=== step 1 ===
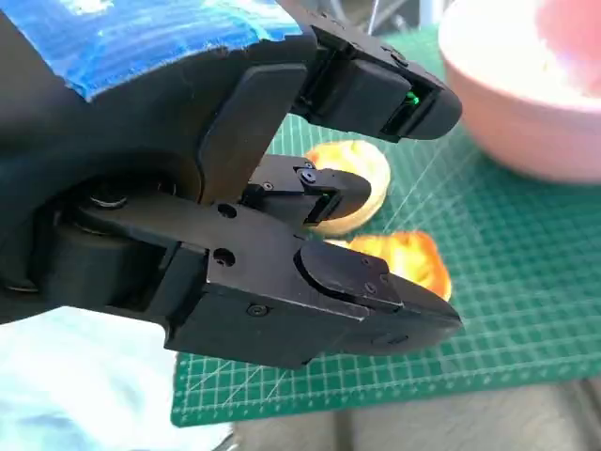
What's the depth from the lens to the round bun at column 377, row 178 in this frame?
0.269 m.

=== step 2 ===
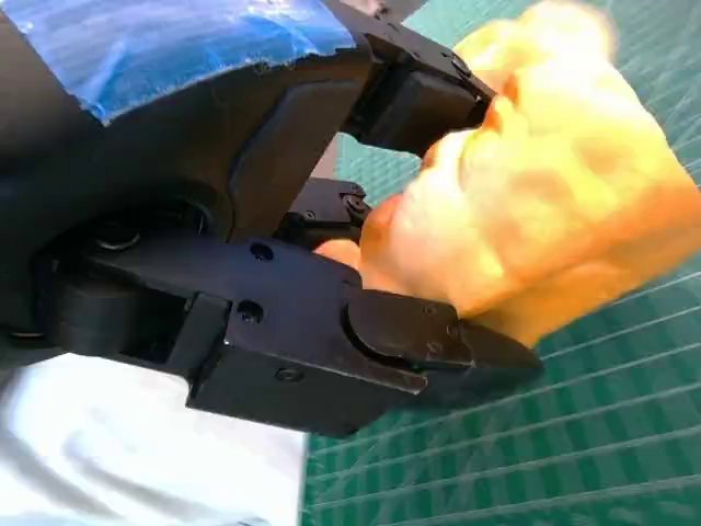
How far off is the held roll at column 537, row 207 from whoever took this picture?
0.080 m.

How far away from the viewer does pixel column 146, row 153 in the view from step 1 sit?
0.061 m.

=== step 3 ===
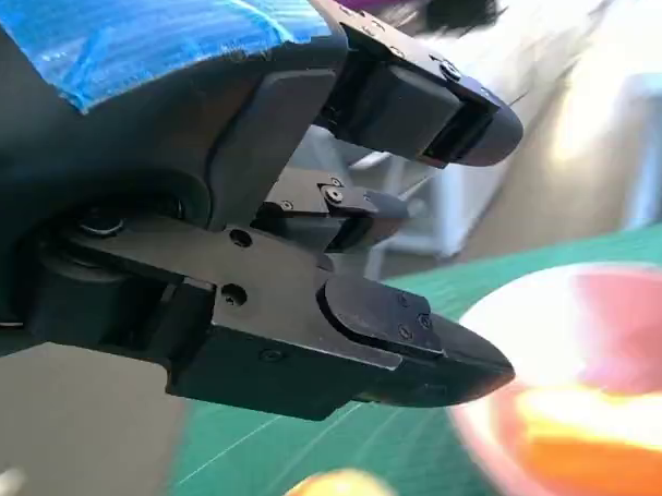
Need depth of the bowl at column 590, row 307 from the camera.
0.300 m.

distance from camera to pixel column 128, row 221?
0.061 m.

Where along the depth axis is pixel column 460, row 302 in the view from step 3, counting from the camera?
0.438 m.

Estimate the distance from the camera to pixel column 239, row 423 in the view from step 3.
0.357 m.

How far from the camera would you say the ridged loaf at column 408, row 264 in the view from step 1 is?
0.202 m.

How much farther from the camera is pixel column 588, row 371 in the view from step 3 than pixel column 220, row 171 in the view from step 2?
0.236 m.

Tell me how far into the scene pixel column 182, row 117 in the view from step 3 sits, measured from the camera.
0.057 m.

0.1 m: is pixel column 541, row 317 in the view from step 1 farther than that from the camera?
Yes.

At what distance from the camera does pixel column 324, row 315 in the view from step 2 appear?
0.071 m.

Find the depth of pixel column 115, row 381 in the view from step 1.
0.250 m.

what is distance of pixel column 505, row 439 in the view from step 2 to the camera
0.125 m.

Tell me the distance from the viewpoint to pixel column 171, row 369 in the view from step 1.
0.245 m.

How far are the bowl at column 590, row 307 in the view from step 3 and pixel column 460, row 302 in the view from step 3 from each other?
0.147 m.

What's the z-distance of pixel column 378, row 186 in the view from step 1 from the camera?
0.271 m.

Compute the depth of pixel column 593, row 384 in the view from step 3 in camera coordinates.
0.297 m.

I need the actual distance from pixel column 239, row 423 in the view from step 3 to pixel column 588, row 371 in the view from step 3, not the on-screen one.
0.273 m.

